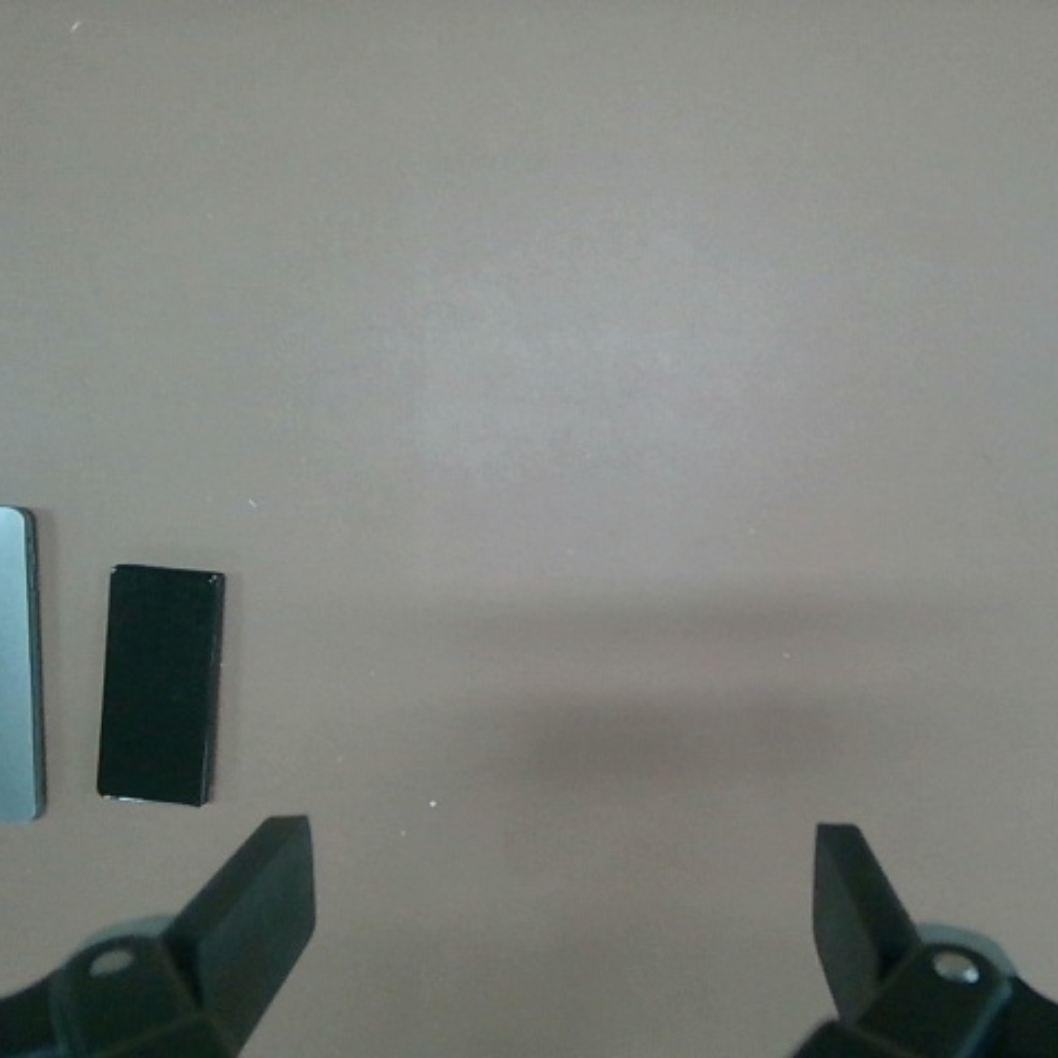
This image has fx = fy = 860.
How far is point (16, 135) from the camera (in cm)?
53.6
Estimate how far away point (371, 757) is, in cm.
57.3
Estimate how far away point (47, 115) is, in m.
0.535
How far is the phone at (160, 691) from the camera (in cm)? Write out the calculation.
Real span ≈ 15.7 cm
Edge pixels: (154, 801), (168, 570)
Span in pixels = √((168 − 154)² + (801 − 570)²) = 231 px
Depth = focal length × real span / span in pixels = 860 × 15.7 / 231 = 58.5 cm
